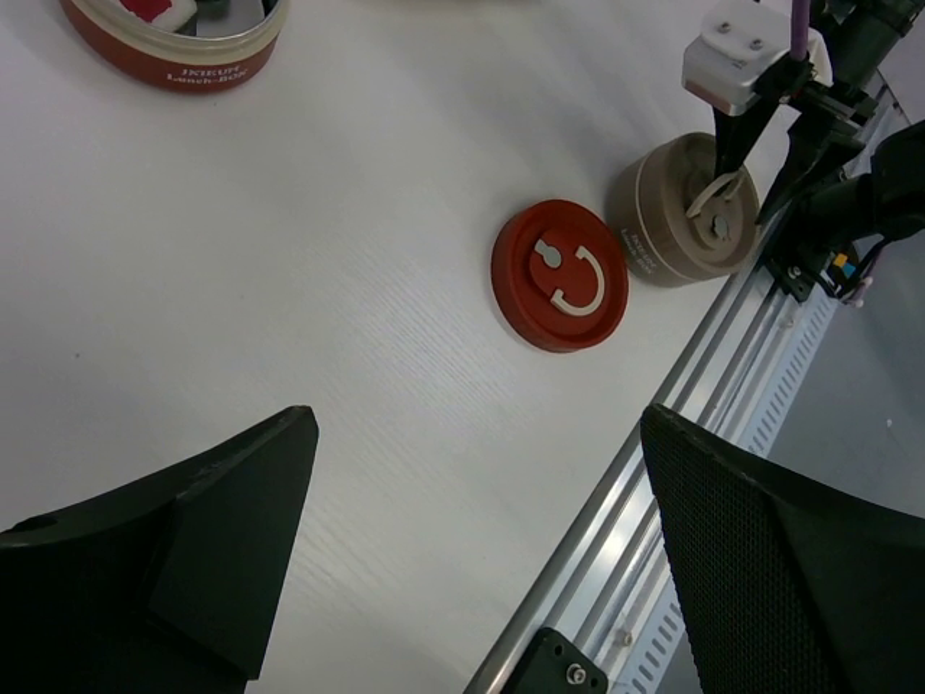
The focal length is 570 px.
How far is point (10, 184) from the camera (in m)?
0.280
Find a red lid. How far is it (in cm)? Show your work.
Location: (560, 282)
Edges: (536, 205), (583, 347)
Span in pixels = sqrt((583 - 536)^2 + (347 - 205)^2) = 150 px
Physical span: about 11.0 cm
Distance from the camera = focal length * physical span / span in pixels = 570 * 11.0 / 150 = 41.8 cm
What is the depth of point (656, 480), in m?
0.138
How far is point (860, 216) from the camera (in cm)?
54.2
